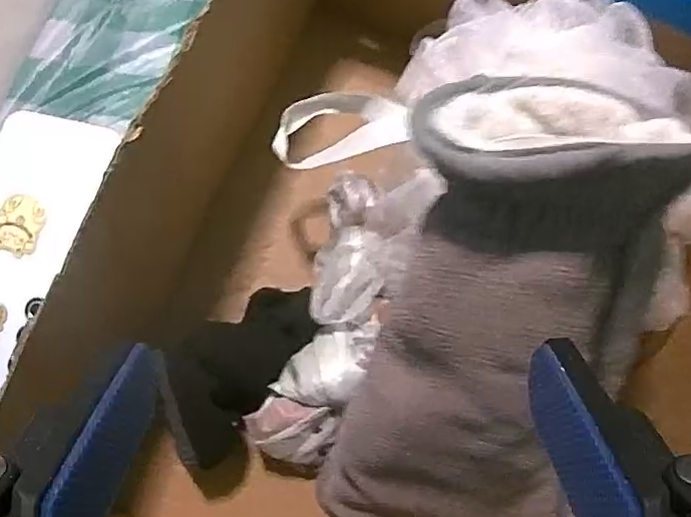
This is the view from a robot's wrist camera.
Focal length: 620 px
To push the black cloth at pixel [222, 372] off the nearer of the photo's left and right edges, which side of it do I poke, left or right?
right
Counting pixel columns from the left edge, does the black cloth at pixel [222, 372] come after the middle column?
no
